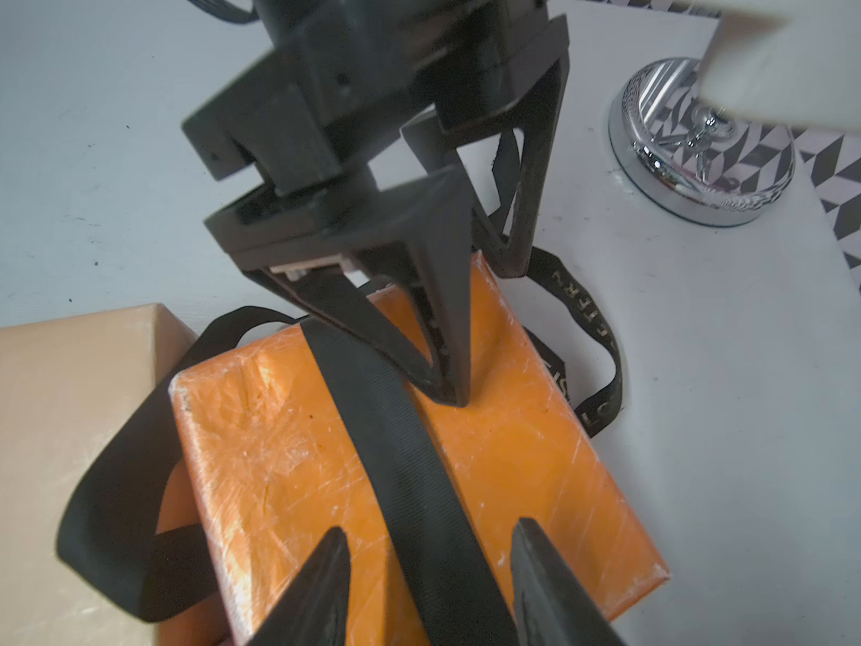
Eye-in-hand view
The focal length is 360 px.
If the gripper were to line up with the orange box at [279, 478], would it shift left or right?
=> left
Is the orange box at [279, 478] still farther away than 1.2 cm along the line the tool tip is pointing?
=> yes
